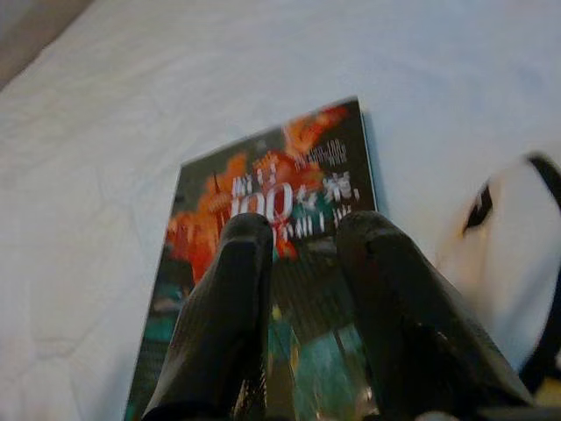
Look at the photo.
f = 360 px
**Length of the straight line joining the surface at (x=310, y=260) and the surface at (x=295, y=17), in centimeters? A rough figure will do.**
29 centimeters

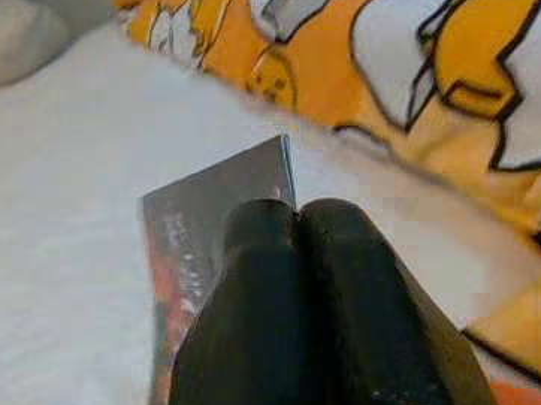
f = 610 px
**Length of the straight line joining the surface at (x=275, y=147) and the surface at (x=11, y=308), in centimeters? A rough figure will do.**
42 centimeters

